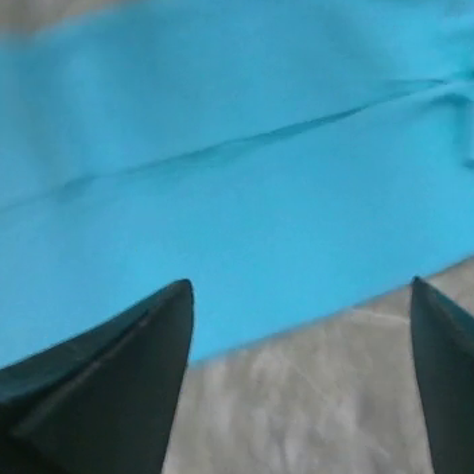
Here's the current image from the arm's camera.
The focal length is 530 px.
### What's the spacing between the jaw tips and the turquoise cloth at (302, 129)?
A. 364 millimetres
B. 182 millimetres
B.

